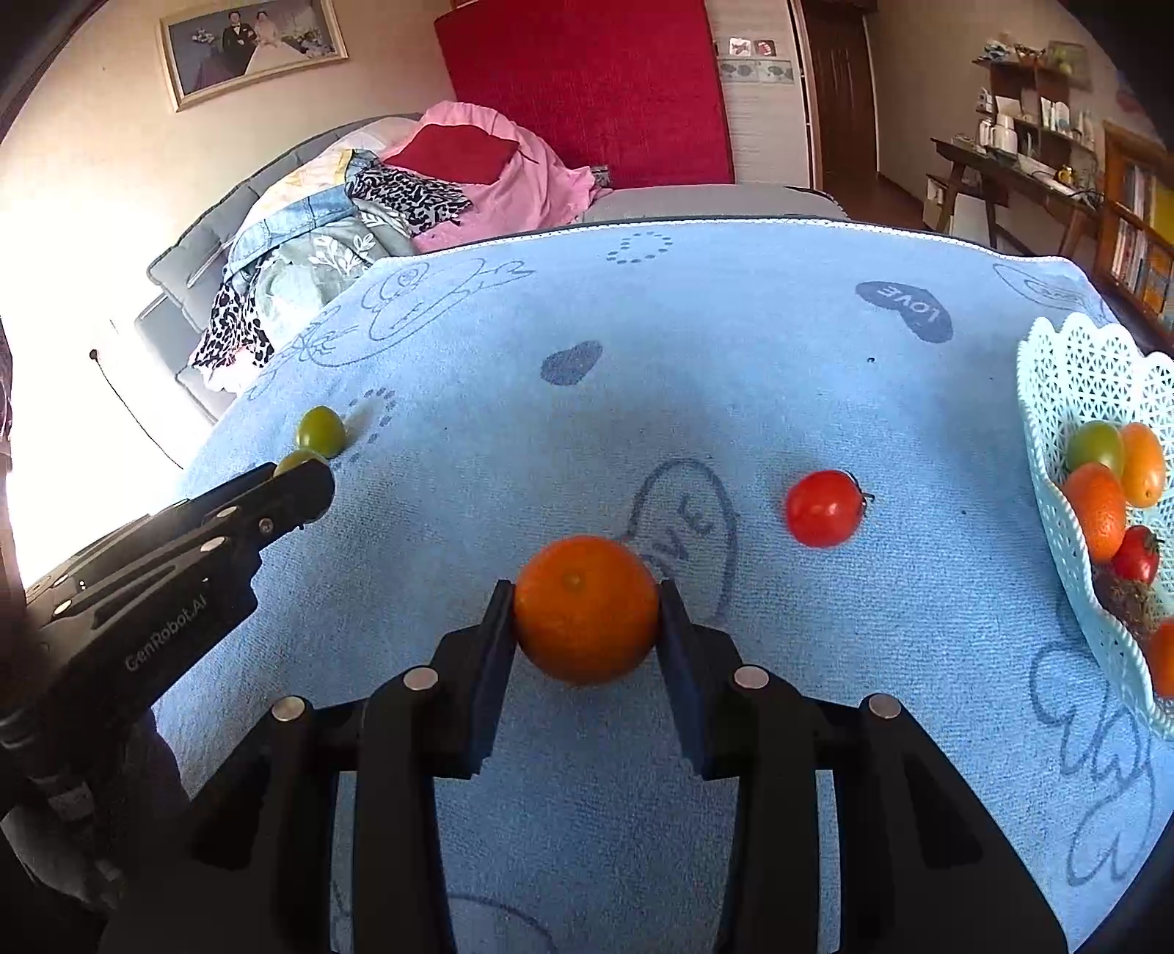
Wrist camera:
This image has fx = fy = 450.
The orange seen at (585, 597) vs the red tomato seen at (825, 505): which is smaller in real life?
The red tomato
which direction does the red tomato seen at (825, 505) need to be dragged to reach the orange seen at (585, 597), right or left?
Left
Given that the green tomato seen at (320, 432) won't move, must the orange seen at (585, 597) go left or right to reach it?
Left
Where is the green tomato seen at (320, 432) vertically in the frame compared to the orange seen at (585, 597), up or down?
Up
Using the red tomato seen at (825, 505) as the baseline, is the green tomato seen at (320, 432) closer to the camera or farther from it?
Farther
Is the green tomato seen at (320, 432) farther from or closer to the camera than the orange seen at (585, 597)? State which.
Farther
